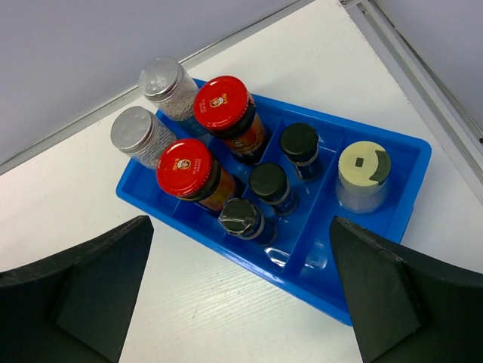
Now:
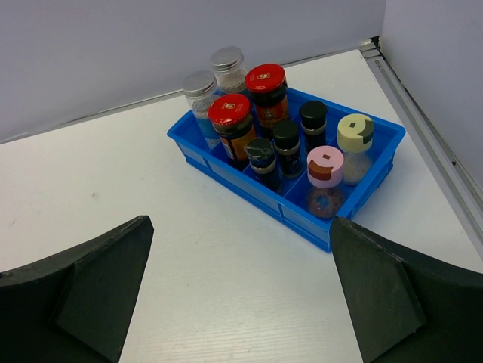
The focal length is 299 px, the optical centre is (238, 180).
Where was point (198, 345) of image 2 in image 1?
out of view
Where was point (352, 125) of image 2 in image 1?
[359, 162]
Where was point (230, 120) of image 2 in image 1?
[190, 190]
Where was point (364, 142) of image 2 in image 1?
[380, 184]
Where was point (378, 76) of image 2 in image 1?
[366, 29]
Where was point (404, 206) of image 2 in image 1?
[435, 231]
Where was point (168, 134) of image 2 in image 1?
[117, 193]
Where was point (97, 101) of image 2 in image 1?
[24, 136]
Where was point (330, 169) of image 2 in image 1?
hidden
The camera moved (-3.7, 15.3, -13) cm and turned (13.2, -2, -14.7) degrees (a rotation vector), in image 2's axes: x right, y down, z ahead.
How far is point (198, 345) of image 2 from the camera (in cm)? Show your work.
Same point in image 1: out of view, so can't triangulate
Estimated depth: about 39.6 cm
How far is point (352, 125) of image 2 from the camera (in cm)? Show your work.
Same point in image 1: (359, 162)
Lens distortion: small
Without the rotation = (359, 162) rotated by (-13.2, 2, 14.7) degrees = (366, 265)
Shift in y = 265 - 125 = 140 px
Pixels from centre = 265 - 180 = 85 px
Depth = (focal length * move down - pixels from centre * move ahead) / shift = (299 * 15.3 - 85 * (-13)) / 140 = (4574.7 - (-1105)) / 140 = 5679.7 / 140 = 40.6 cm
